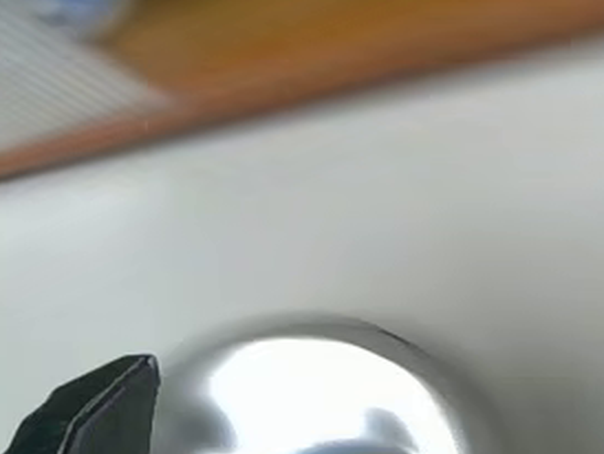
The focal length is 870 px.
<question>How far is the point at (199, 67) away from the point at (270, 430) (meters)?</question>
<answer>That's roughly 0.14 meters.</answer>
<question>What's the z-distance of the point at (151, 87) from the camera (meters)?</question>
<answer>0.33 meters or so.</answer>
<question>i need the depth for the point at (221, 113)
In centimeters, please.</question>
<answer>Its depth is about 30 centimeters.</answer>
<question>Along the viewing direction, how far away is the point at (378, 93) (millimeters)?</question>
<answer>Close to 265 millimeters.</answer>
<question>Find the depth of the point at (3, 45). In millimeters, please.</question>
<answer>It's about 329 millimeters away.</answer>
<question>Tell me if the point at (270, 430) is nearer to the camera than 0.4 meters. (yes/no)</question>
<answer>yes</answer>
